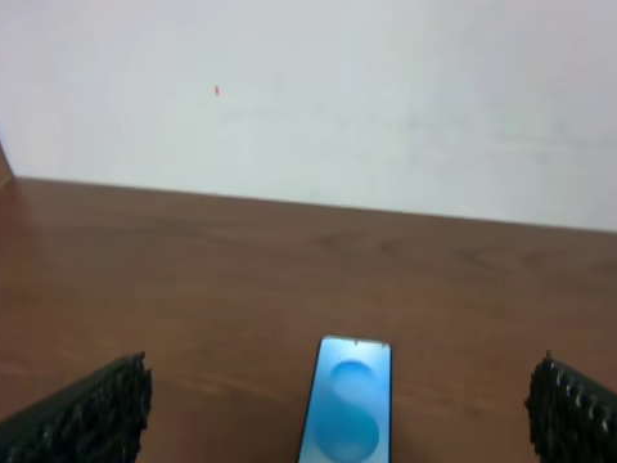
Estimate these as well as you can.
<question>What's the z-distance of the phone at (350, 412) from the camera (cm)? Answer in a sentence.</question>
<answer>In this image, the depth of the phone at (350, 412) is roughly 36.3 centimeters.</answer>
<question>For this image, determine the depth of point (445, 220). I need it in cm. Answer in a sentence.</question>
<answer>The estimated depth of point (445, 220) from the camera is 64.1 centimeters.</answer>
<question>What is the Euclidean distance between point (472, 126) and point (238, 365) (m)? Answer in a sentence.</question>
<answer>The vector from point (472, 126) to point (238, 365) has a length of 0.441 meters.</answer>
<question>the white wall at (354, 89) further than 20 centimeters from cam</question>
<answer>yes</answer>
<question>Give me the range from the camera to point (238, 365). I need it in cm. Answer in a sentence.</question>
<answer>Along the camera's viewing axis, point (238, 365) is 41.5 centimeters out.</answer>
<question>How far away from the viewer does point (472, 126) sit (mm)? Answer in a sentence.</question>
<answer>Relative to the camera, point (472, 126) sits at a depth of 575 millimeters.</answer>
